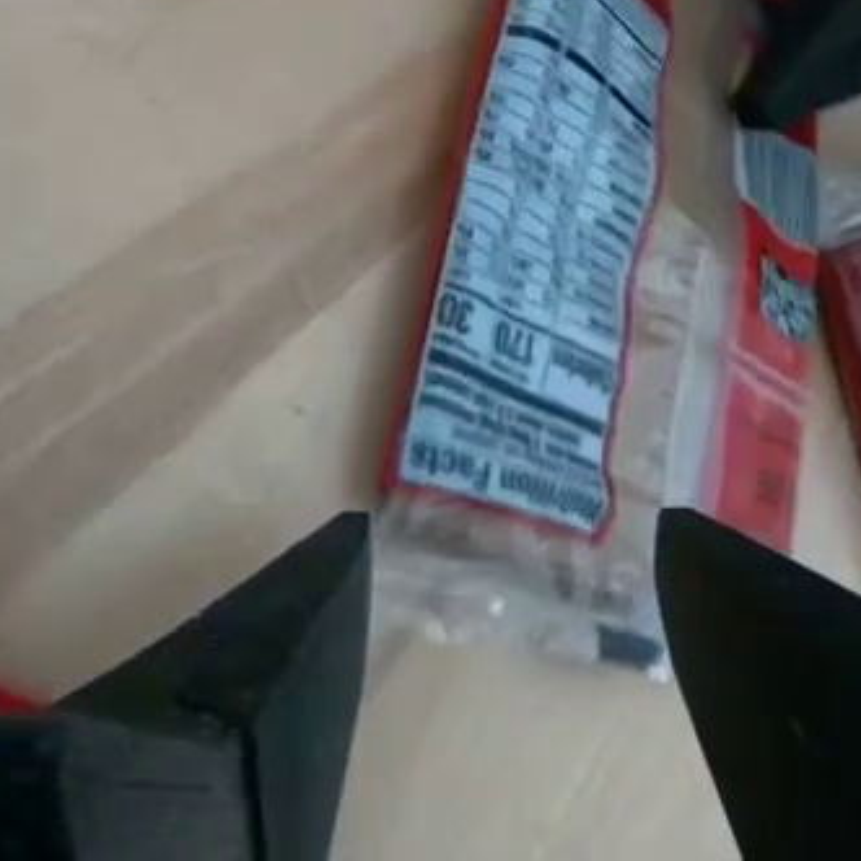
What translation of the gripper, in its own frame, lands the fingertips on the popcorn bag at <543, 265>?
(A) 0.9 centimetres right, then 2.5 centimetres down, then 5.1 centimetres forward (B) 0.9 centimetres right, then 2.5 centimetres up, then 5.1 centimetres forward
B
